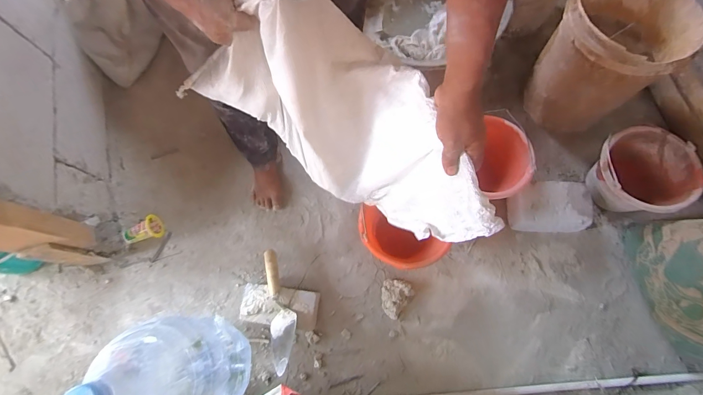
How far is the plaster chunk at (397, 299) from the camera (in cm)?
88.4
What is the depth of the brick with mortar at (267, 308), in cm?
86.6
